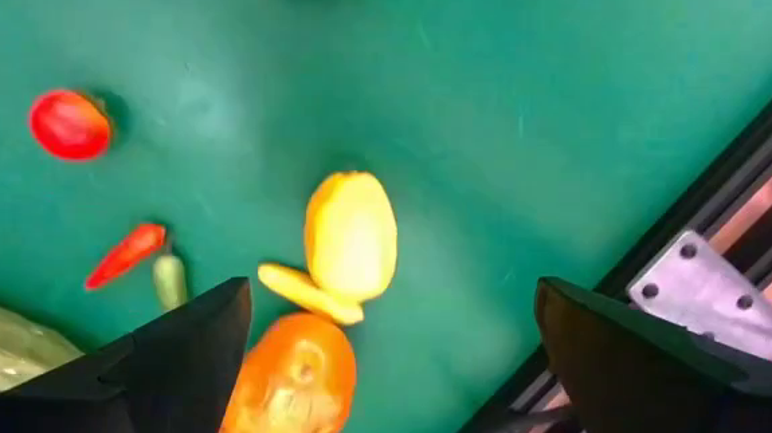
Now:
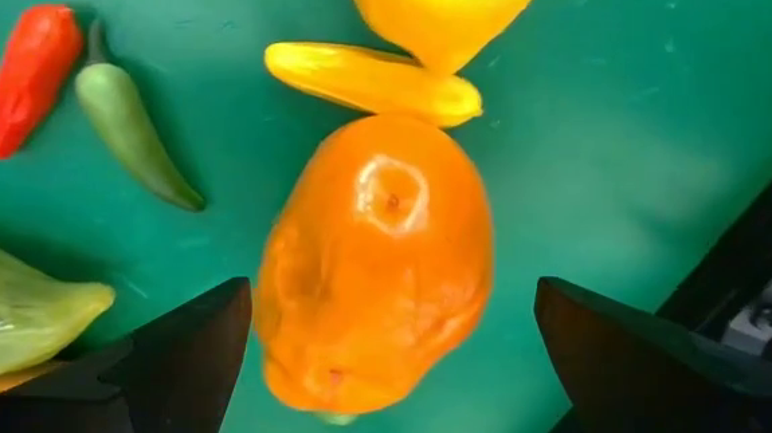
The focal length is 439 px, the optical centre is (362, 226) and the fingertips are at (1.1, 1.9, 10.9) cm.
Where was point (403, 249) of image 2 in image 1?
[307, 393]
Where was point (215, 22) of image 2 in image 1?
[237, 245]
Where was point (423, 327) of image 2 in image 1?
[307, 432]
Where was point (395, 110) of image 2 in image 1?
[318, 312]
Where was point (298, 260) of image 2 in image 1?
[254, 387]
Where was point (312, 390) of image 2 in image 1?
out of view
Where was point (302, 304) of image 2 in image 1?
[251, 411]
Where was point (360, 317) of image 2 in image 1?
[281, 422]
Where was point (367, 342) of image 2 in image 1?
out of view
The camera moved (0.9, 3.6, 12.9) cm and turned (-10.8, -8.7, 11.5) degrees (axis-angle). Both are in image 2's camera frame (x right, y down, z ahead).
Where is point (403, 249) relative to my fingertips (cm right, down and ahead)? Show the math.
In image 1: (307, 393)
Lens distortion: small
Without the rotation = (307, 393) rotated by (10.8, 8.7, -11.5) degrees = (399, 304)
Disparity in y = 304 - 249 = 55 px
Pixels from centre = 304 - 226 = 78 px
Depth = (focal length × move down - pixels from centre × move ahead) / disparity = (439 × 3.6 - 78 × 12.9) / 55 = (1580.4 - 1006.2) / 55 = 574.2 / 55 = 10.4 cm
Right of the camera = (x - centre x) × depth / focal length = (403 - 362) × 10.4 / 439 = 1.0 cm
Down from the camera = (y - centre y) × depth / focal length = (249 - 226) × 10.4 / 439 = 0.5 cm
Offset = (right, down, depth) - fingertips = (1.0, 0.5, 10.4) - (1.1, 1.9, 10.9) = (-0.1, -1.4, -0.5) cm
Is that point where the fingertips would close? maybe
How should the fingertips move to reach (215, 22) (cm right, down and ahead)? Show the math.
In image 1: (237, 245)
Lens distortion: small
Without the rotation = (237, 245) rotated by (10.8, 8.7, -11.5) degrees = (304, 180)
Disparity in y = 180 - 22 = 158 px
Pixels from centre = 180 - 226 = -46 px
Depth = (focal length × move down - pixels from centre × move ahead) / disparity = (439 × 3.6 - (-46) × 12.9) / 158 = (1580.4 - (-593.4)) / 158 = 2173.8 / 158 = 13.8 cm
Right of the camera = (x - centre x) × depth / focal length = (215 - 362) × 13.8 / 439 = -4.6 cm
Down from the camera = (y - centre y) × depth / focal length = (22 - 226) × 13.8 / 439 = -6.4 cm
Offset = (right, down, depth) - fingertips = (-4.6, -6.4, 13.8) - (1.1, 1.9, 10.9) = (-5.7, -8.3, 2.9) cm
Is that point where the fingertips would close? no
